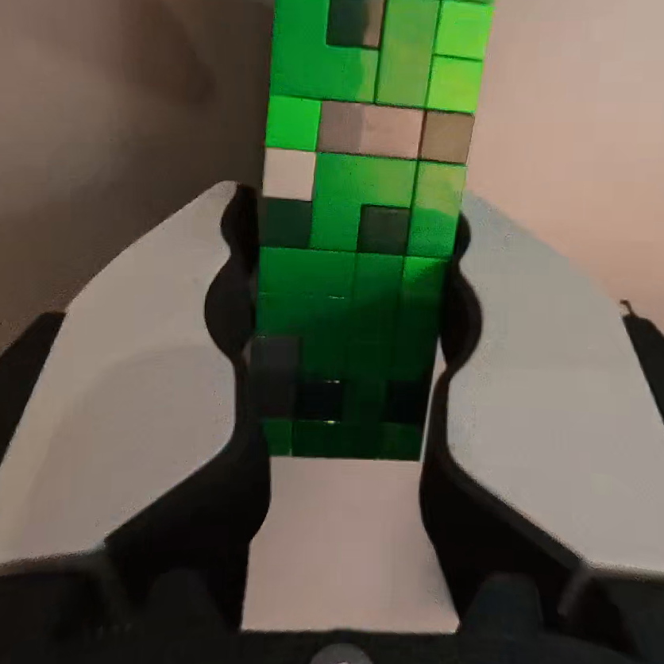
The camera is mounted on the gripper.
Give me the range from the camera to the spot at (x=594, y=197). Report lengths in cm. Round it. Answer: 16 cm
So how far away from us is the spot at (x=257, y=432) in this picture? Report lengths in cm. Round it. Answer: 8 cm
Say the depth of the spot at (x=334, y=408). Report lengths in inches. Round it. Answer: 5 in
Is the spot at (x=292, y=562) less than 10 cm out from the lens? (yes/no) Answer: no
